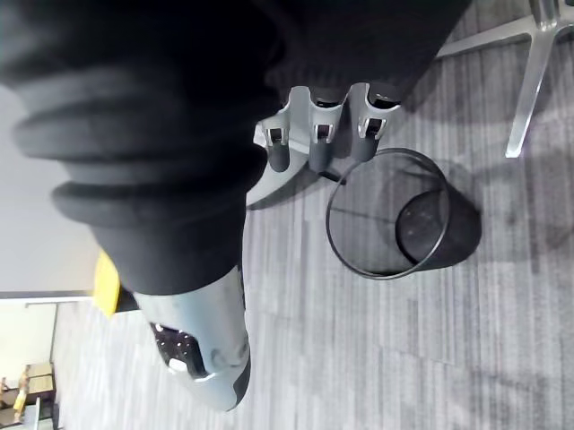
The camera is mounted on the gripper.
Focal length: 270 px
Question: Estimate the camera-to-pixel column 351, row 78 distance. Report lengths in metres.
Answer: Estimated at 0.072 meters.

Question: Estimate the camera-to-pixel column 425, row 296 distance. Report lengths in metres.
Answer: Estimated at 0.632 meters.

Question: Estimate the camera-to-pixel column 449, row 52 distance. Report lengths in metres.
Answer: Estimated at 0.643 meters.

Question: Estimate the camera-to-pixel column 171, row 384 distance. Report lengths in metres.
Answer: Estimated at 1.640 meters.

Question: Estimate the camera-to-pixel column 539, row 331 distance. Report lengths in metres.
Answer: Estimated at 0.481 meters.

